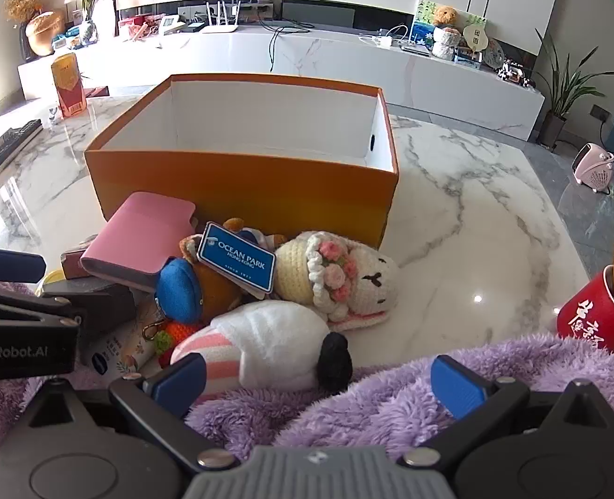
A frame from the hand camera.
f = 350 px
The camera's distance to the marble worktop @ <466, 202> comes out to 46.3 cm.
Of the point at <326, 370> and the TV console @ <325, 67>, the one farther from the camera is the TV console @ <325, 67>.
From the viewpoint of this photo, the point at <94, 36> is 161.4 cm away.
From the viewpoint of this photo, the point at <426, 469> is 5.0 cm away.
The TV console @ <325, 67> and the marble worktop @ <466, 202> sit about 145.6 cm from each other.
